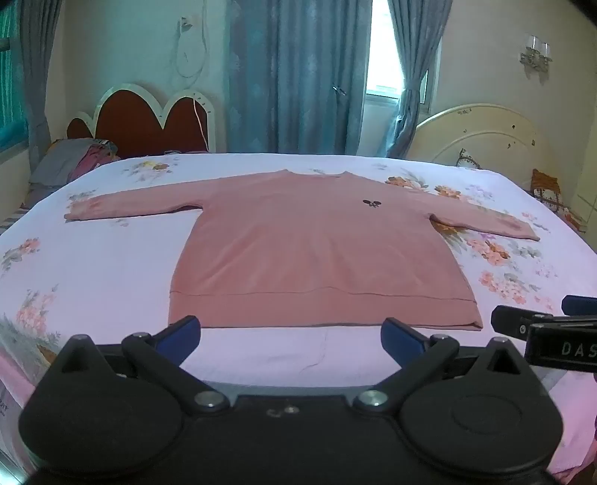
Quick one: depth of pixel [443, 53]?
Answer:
1.25 meters from the camera.
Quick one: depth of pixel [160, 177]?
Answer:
0.75 meters from the camera.
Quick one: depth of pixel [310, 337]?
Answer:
0.31 meters from the camera.
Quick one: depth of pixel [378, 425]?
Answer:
0.05 meters from the camera.
